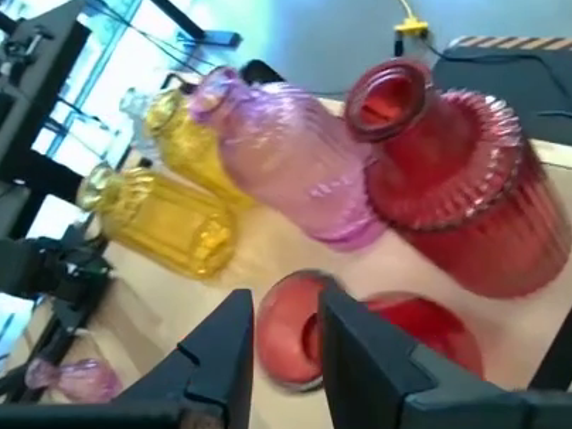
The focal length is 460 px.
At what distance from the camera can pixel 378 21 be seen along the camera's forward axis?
186.7 centimetres

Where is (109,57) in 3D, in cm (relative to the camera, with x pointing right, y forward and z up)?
(-119.7, 303.7, 106.7)

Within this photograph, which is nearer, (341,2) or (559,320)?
(559,320)

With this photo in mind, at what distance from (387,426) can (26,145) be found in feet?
3.527

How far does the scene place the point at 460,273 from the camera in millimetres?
199

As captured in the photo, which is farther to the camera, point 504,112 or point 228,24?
point 228,24

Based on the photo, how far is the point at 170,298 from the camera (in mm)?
606

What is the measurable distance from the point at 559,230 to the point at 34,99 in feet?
3.363

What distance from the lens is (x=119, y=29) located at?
9.681 feet

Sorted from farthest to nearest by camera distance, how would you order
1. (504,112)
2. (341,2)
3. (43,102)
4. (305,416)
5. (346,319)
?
(341,2), (43,102), (305,416), (504,112), (346,319)

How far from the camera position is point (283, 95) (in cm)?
22.0

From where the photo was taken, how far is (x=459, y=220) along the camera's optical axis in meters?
0.156

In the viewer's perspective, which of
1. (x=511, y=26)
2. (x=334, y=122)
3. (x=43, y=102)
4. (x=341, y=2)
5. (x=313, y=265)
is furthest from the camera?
(x=341, y=2)

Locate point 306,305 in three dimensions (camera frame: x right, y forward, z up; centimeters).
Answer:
(0.7, 16.5, -3.2)

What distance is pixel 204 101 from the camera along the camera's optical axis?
0.209 meters

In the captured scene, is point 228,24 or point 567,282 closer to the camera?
point 567,282

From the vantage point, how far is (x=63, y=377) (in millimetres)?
547

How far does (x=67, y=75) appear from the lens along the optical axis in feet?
3.265

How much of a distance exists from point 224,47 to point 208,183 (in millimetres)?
2434

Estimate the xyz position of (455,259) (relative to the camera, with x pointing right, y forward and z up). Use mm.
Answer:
(65, 184, -18)

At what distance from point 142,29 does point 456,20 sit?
7.076 feet

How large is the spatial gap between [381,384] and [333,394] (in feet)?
0.081

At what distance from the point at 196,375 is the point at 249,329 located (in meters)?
0.021
